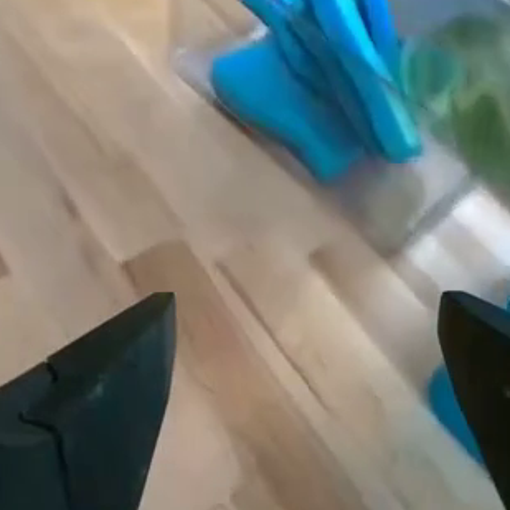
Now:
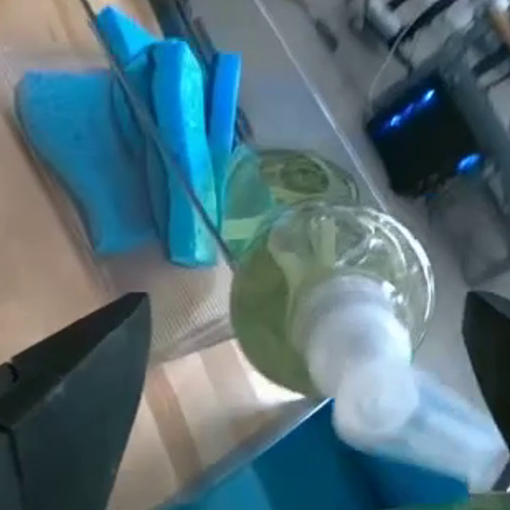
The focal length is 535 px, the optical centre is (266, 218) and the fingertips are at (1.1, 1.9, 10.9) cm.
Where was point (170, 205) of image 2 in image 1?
[368, 109]
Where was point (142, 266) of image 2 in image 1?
[361, 181]
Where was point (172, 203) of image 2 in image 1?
[370, 107]
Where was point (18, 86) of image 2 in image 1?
[211, 70]
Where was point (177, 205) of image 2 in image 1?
[375, 105]
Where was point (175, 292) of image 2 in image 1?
[395, 195]
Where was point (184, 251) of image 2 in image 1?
[397, 142]
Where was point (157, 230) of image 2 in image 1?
[363, 143]
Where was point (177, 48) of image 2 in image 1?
out of view
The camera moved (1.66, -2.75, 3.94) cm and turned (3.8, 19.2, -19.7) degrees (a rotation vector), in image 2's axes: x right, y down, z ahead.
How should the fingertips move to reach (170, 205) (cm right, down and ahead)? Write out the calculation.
Same point in image 1: (368, 109)
Lens distortion: small
Without the rotation = (368, 109) rotated by (-3.8, -19.2, 19.7) degrees = (214, 156)
Shift in y = 156 - 205 = -49 px
Pixels from centre = 156 - 218 = -62 px
Depth = (focal length · move down - pixels from centre · move ahead) / shift = (535 · (-2.75) - (-62) · 3.94) / (-49) = (-1471.25 - (-244.28)) / (-49) = -1226.97 / (-49) = 25.0 cm
Right of the camera = (x - centre x) · depth / focal length = (170 - 266) · 25.0 / 535 = -4.5 cm
Down from the camera = (y - centre y) · depth / focal length = (205 - 218) · 25.0 / 535 = -0.6 cm
Offset = (right, down, depth) - fingertips = (-4.5, -0.6, 25.0) - (1.1, 1.9, 10.9) = (-5.6, -2.5, 14.1) cm
Between the fingers? no
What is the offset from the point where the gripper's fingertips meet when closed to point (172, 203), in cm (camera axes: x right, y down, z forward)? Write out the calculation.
Same point in image 1: (370, 107)
Lens distortion: small
Without the rotation = (370, 107) rotated by (-3.8, -19.2, 19.7) degrees = (217, 155)
Shift in y = 155 - 203 = -48 px
Pixels from centre = 155 - 218 = -63 px
Depth = (focal length · move down - pixels from centre · move ahead) / shift = (535 · (-2.75) - (-63) · 3.94) / (-48) = (-1471.25 - (-248.22)) / (-48) = -1223.03 / (-48) = 25.5 cm
Right of the camera = (x - centre x) · depth / focal length = (172 - 266) · 25.5 / 535 = -4.5 cm
Down from the camera = (y - centre y) · depth / focal length = (203 - 218) · 25.5 / 535 = -0.7 cm
Offset = (right, down, depth) - fingertips = (-4.5, -0.7, 25.5) - (1.1, 1.9, 10.9) = (-5.6, -2.6, 14.6) cm
Between the fingers? no
